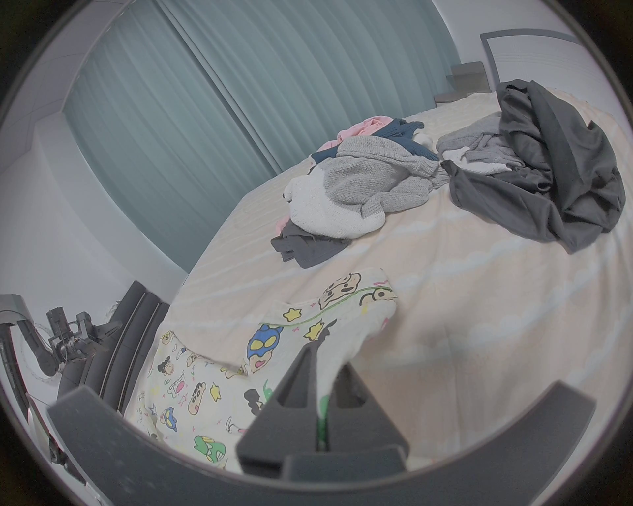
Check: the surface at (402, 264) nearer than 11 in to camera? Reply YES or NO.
YES
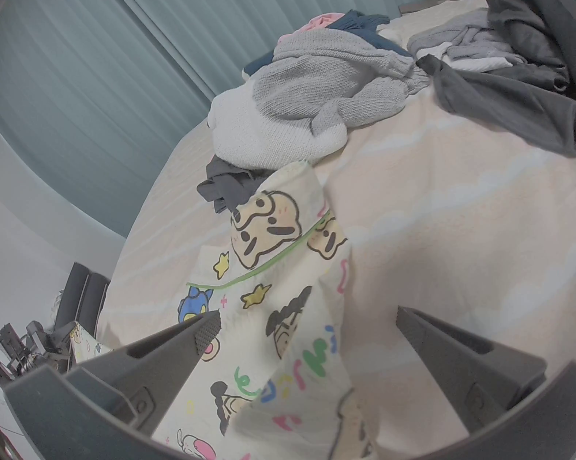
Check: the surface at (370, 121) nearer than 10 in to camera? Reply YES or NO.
YES
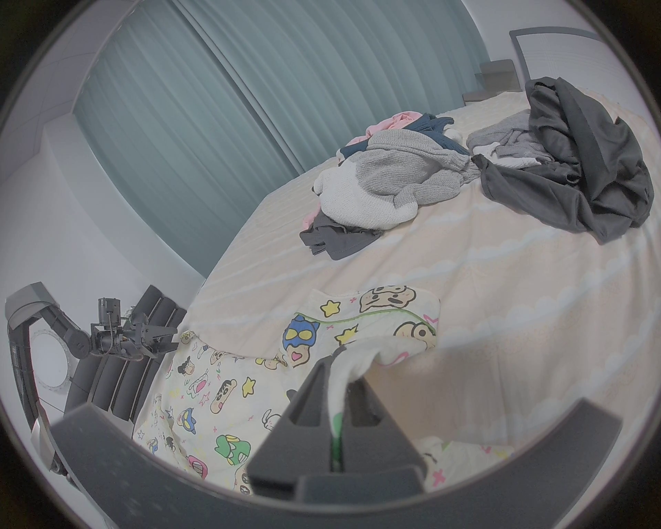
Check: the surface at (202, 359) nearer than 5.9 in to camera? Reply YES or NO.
NO
